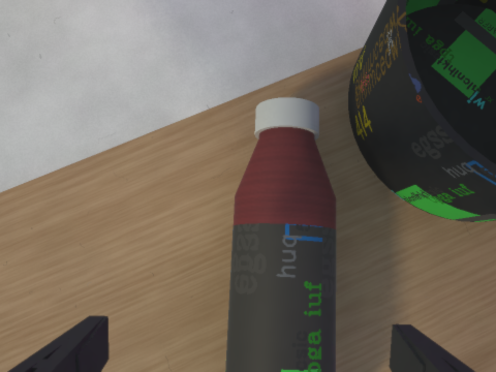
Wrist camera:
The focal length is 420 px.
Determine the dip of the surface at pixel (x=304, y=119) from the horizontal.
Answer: ~25 degrees
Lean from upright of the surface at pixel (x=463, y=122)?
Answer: ~90 degrees
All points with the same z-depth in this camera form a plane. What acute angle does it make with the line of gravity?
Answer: ~79 degrees
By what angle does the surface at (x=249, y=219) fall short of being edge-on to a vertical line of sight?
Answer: ~45 degrees
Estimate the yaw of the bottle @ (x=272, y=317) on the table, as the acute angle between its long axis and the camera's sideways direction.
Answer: ~87 degrees
